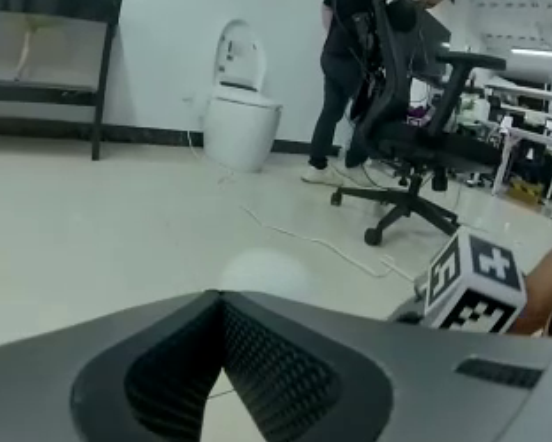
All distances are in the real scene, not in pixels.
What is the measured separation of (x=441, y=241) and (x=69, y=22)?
230.0 cm

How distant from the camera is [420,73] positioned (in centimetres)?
231.9

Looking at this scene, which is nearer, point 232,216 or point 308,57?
point 232,216

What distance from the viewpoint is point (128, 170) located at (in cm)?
112.2

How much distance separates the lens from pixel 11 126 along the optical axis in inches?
42.09

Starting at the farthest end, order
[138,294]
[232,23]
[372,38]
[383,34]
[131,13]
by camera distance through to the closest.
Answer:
[232,23], [131,13], [372,38], [383,34], [138,294]

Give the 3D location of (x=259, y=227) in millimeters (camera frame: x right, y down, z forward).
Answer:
(-58, 23, 953)

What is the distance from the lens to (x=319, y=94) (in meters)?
2.308

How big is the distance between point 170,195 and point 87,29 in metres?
1.214

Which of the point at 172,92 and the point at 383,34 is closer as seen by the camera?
the point at 383,34

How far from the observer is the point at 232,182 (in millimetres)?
1319

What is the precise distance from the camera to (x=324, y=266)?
818 millimetres

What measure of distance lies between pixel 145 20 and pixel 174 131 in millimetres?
800

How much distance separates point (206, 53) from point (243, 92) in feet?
1.415

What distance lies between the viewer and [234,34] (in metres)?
1.542

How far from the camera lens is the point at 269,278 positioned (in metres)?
0.702

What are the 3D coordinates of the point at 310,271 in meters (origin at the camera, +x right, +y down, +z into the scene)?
(0.097, 0.142, 0.777)

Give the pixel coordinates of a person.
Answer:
[356,48]
